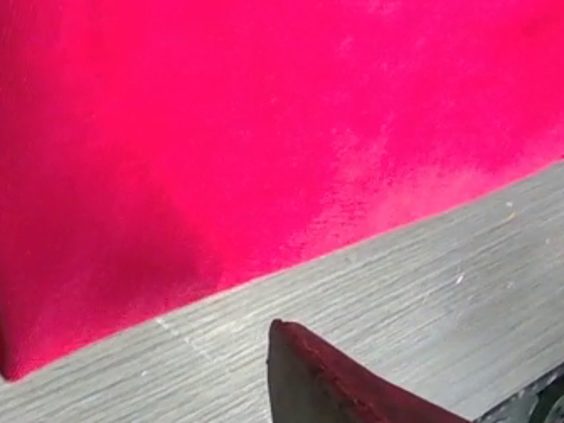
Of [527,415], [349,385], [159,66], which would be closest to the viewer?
[349,385]

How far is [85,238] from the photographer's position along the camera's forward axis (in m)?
0.134

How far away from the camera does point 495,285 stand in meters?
0.325

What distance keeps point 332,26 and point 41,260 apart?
7.4cm

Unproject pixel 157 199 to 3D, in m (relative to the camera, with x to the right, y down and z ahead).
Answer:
(-0.025, -0.002, 0.142)

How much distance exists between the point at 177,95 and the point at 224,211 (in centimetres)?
3.1

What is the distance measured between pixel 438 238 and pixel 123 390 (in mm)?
127

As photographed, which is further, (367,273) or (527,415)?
(527,415)

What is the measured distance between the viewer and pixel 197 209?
0.491 ft

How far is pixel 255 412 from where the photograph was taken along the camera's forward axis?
0.798 feet

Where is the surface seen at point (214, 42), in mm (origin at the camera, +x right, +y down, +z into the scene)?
(-13, -30, 133)

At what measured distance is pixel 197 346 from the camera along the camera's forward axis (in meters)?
0.200

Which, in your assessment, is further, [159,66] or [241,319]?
[241,319]

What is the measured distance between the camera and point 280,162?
159 millimetres

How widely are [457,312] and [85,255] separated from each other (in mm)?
209

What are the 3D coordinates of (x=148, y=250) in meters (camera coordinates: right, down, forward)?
(-0.027, 0.008, 0.146)

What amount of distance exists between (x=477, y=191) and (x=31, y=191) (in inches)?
5.40

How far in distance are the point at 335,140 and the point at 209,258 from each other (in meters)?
0.038

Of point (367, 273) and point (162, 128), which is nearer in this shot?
point (162, 128)

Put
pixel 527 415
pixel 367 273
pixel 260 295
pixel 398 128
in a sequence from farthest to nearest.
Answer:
pixel 527 415 → pixel 367 273 → pixel 260 295 → pixel 398 128

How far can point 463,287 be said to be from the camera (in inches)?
11.94

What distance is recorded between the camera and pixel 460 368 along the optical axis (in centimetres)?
35.2

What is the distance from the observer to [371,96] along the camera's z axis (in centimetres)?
16.8
